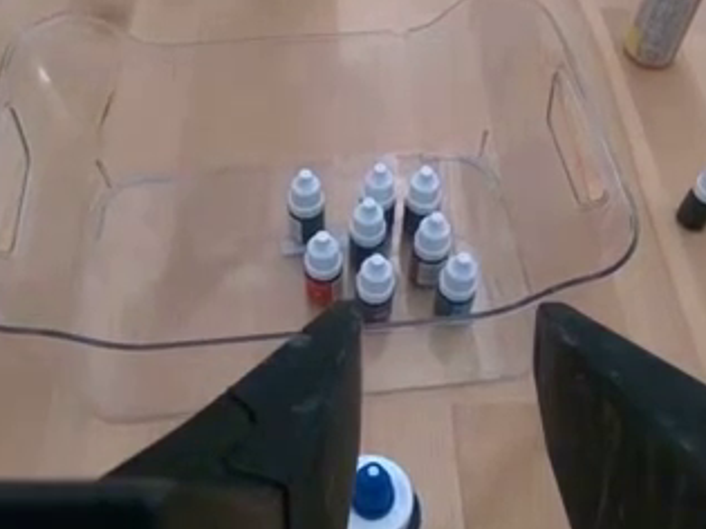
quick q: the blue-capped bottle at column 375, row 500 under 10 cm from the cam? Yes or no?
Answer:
No.
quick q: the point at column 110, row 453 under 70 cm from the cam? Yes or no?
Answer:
Yes.
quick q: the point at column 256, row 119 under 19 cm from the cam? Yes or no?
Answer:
No.
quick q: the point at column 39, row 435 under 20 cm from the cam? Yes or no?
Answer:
No.
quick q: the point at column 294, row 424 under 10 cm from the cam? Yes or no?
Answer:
Yes.
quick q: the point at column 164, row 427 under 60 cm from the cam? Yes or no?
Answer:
Yes.
